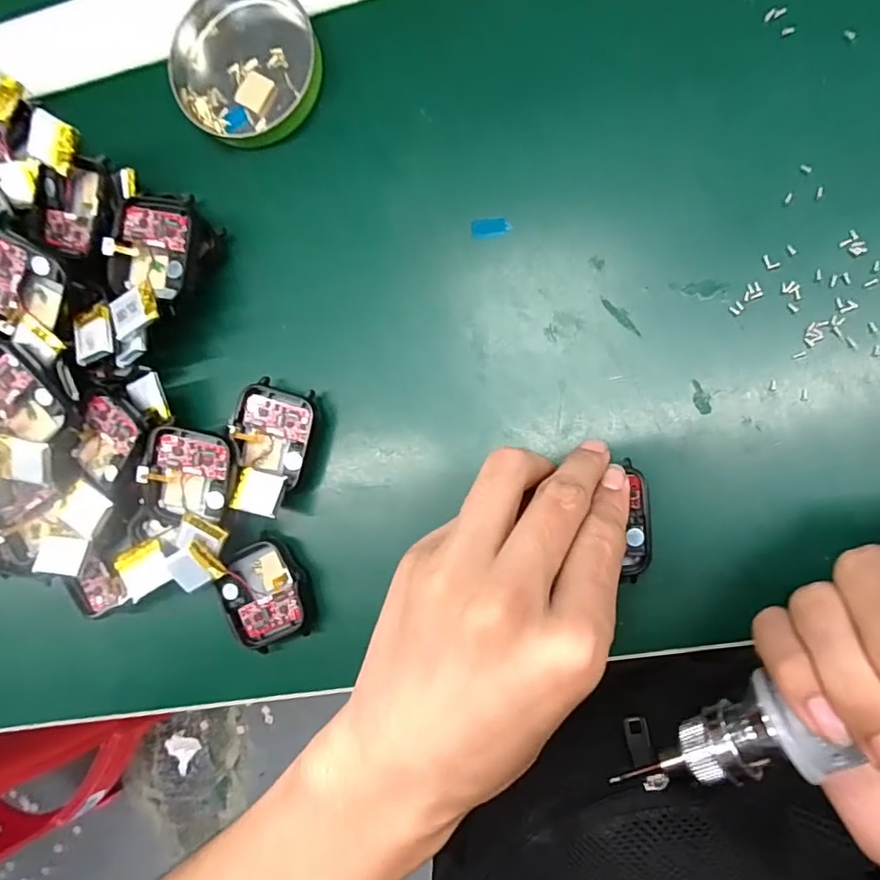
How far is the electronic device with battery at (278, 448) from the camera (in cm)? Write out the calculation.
Endpoints: (269, 381), (234, 511)
Actual size ~ 5.9 cm
Size in the image = sqrt((269 - 234)**2 + (511 - 381)**2) = 135 px
Focal length ~ 530 px
Distance from the camera = focal length * actual size / size in the image = 530 * 5.9 / 135 = 23.2 cm
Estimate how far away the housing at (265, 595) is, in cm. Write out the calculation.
Endpoints: (245, 547), (287, 640)
Actual size ~ 4.5 cm
Size in the image = sqrt((287 - 245)**2 + (640 - 547)**2) = 102 px
Distance from the camera = focal length * actual size / size in the image = 530 * 4.5 / 102 = 23.4 cm
